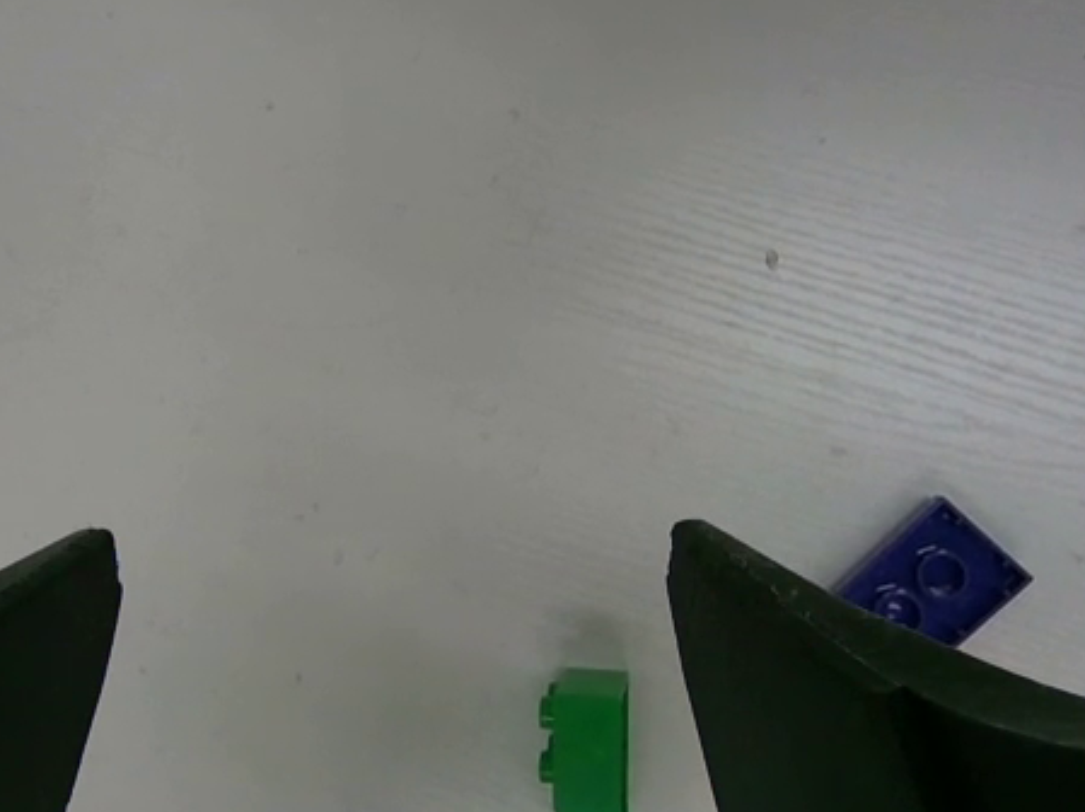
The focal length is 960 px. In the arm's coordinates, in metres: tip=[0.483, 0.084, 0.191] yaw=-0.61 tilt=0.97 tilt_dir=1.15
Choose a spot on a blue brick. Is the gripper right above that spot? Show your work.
Blue brick: at (938, 578)
Spot straight below the gripper: (543, 519)
Gap right in the picture ≈ 0.112 m
Gap up in the picture ≈ -0.017 m
Picture right, in the arm's axes = (cos(yaw), sin(yaw)) = (cos(-0.61), sin(-0.61)) = (0.820, -0.573)
Picture up, in the arm's axes = (-sin(yaw), cos(yaw)) = (0.573, 0.820)
Move = gap right * picture right + gap up * picture up = 0.112 * (0.820, -0.573) + (-0.017) * (0.573, 0.820) = (0.082, -0.078) m
Goal = tip + move = (0.483, 0.084) + (0.082, -0.078) = (0.565, 0.006) m
Length of the move = sqrt(0.082^2 + (-0.078)^2) = 0.113 m
Lined up (within 0.02 m)? 0.113 >= 0.02, so no
